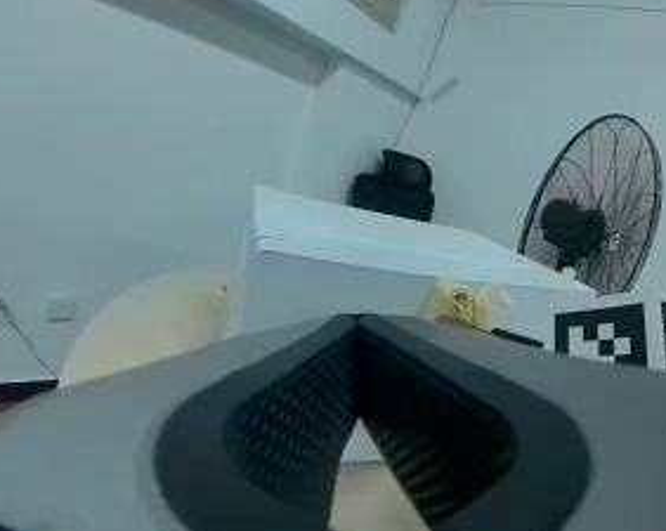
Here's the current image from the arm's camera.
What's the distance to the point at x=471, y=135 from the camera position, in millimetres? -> Along the camera's viewing axis, the point at x=471, y=135 is 1687 mm out.
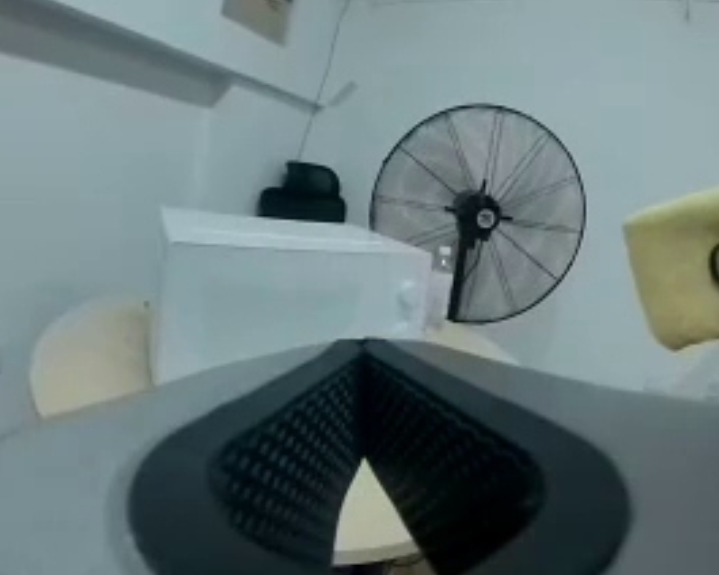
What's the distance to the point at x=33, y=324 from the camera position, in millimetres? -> Along the camera's viewing axis, the point at x=33, y=324 is 1195 mm out.
